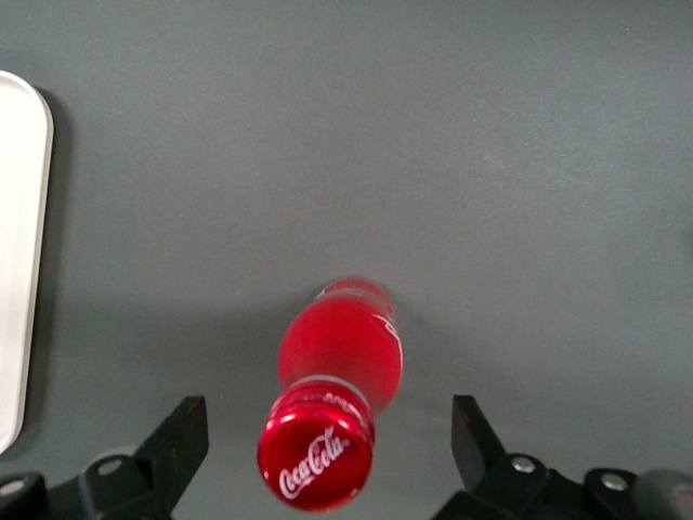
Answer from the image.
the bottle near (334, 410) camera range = 9.8 cm
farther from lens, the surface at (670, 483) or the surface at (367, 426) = the surface at (670, 483)
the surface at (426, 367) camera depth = 28.3 cm
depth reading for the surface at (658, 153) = 27.2 cm
